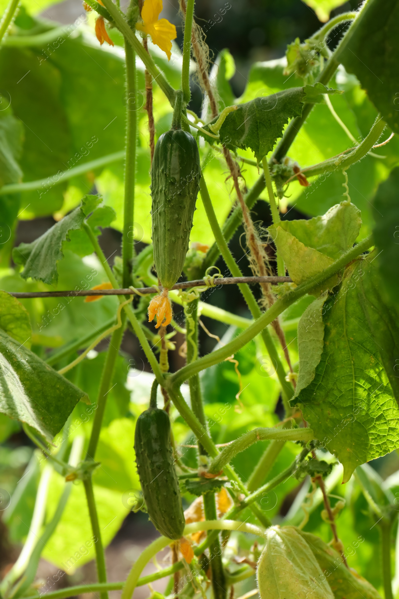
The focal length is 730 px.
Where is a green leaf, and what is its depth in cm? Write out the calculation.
Position in the image: (266, 119)
Edges: (223, 143), (323, 85)
Apparent size = √((323 − 223)² + (143 − 85)²) = 116 px
Real size ≈ 6.9 cm
Depth = focal length × real size ÷ apparent size = 730 × 6.9 ÷ 116 = 43.4 cm
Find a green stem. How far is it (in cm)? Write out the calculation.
Position in the image: (129, 167)
Edges: (125, 287), (127, 41)
Apparent size = √((127 − 125)² + (287 − 41)²) = 246 px
Real size ≈ 17.7 cm
Depth = focal length × real size ÷ apparent size = 730 × 17.7 ÷ 246 = 52.5 cm
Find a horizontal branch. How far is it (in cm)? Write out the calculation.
Position in the image: (153, 289)
Edges: (12, 296), (290, 279)
Apparent size = √((290 − 12)² + (296 − 279)²) = 279 px
Real size ≈ 18.1 cm
Depth = focal length × real size ÷ apparent size = 730 × 18.1 ÷ 279 = 47.4 cm
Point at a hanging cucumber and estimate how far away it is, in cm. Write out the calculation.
Position in the image: (173, 205)
Edges: (164, 325), (180, 91)
Apparent size = √((180 − 164)² + (325 − 91)²) = 235 px
Real size ≈ 13.7 cm
Depth = focal length × real size ÷ apparent size = 730 × 13.7 ÷ 235 = 42.6 cm
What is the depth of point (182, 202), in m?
0.426
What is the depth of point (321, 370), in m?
0.443
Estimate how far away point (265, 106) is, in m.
0.433
